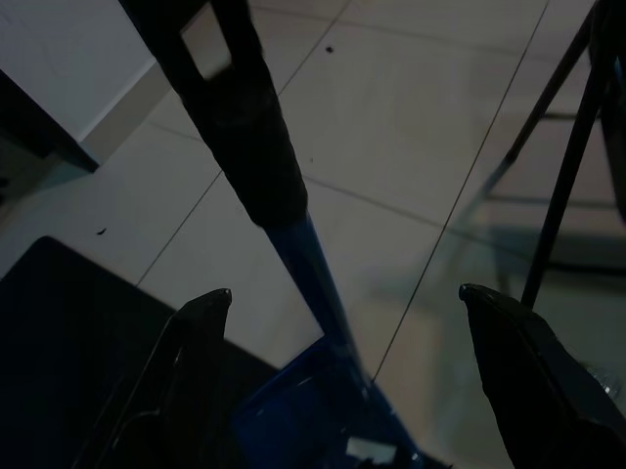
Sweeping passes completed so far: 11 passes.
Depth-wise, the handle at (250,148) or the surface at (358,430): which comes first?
The handle at (250,148).

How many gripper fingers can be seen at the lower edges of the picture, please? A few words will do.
Two gripper fingers

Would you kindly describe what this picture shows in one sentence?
A dim view from above a tiled floor shows a blue dustpan with a long black and blue handle between two dark gripper fingers, with a dark mat at the left and thin dark furniture legs at the right.

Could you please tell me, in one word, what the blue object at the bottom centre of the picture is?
Dustpan

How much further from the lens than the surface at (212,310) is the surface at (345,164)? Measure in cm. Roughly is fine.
About 85 centimeters.

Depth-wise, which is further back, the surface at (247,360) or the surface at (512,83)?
The surface at (512,83).

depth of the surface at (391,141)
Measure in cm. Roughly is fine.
About 95 centimeters.

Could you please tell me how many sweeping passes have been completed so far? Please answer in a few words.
11 passes

